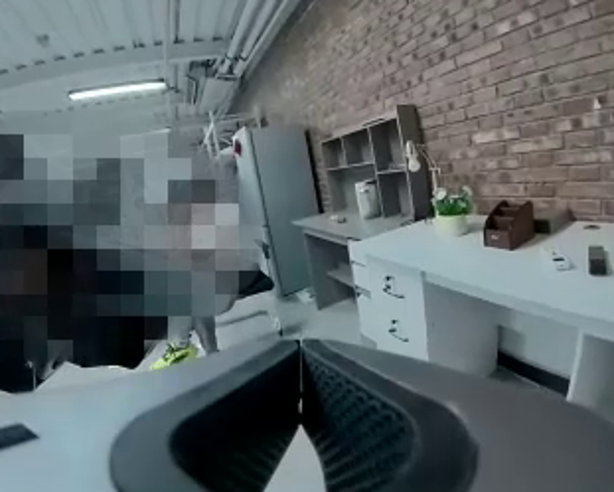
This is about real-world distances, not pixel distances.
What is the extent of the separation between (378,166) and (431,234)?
2.103 feet

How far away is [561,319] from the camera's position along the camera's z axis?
0.524 m

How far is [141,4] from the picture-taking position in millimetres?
2008

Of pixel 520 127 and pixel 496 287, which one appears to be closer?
pixel 496 287

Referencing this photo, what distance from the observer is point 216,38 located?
10.019 ft

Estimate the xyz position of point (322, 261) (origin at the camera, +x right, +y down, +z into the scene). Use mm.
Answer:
(127, 129, 2405)

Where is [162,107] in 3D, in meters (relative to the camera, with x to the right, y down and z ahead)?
(-2.216, -2.058, 3.948)

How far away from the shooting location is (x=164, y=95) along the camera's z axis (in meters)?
3.827

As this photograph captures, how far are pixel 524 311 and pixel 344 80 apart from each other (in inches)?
73.13

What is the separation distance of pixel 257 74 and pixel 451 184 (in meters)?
3.052

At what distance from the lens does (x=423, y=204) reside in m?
1.516

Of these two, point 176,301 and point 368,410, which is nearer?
point 368,410

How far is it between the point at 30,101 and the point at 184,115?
7.390ft

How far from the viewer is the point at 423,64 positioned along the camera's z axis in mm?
1272

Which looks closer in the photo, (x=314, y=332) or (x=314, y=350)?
(x=314, y=350)

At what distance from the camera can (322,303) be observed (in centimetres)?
246.3

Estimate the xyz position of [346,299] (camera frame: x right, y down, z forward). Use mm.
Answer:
(329, 449, 2501)

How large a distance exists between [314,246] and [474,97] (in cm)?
155.8

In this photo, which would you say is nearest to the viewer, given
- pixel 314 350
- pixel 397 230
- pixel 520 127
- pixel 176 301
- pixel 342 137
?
pixel 314 350

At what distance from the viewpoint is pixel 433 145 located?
1408mm

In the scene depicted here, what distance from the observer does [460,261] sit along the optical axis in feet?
2.845

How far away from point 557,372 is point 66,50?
475.6 cm

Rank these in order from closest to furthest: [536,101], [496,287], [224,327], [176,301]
[176,301] → [496,287] → [536,101] → [224,327]
